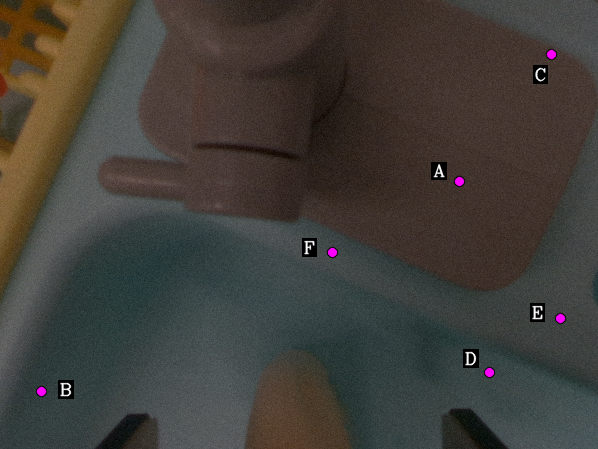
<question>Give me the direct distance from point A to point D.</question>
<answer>roughly 9.7 centimetres</answer>
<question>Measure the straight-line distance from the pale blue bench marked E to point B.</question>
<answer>roughly 12.5 centimetres</answer>
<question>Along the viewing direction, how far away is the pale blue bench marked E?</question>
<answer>roughly 12.1 centimetres</answer>
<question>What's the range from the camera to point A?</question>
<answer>roughly 10.9 centimetres</answer>
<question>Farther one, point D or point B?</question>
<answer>point D</answer>
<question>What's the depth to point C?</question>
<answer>roughly 11.0 centimetres</answer>
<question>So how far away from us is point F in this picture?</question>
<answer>roughly 12.1 centimetres</answer>
